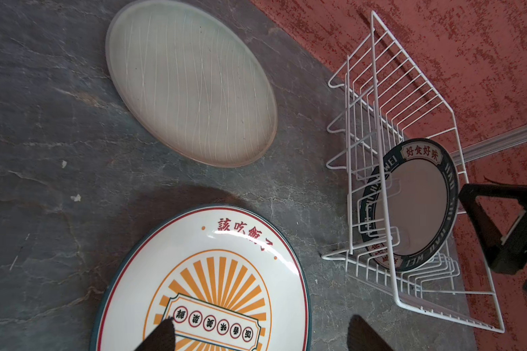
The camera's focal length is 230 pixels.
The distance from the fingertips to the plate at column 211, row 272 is 5.5 in.
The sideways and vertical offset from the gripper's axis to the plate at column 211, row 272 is 1.9 in left and 2.9 in down.
